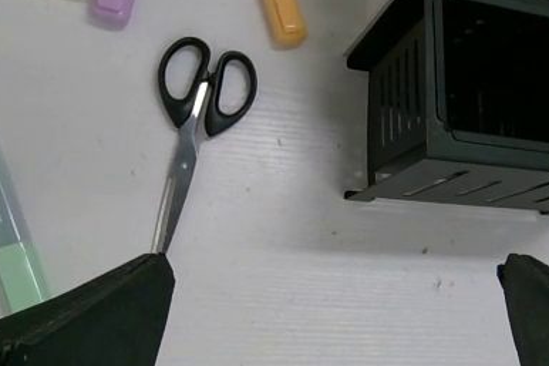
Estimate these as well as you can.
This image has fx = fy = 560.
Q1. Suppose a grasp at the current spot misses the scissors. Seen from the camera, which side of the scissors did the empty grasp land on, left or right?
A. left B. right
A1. B.

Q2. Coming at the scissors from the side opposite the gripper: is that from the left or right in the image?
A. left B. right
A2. A.

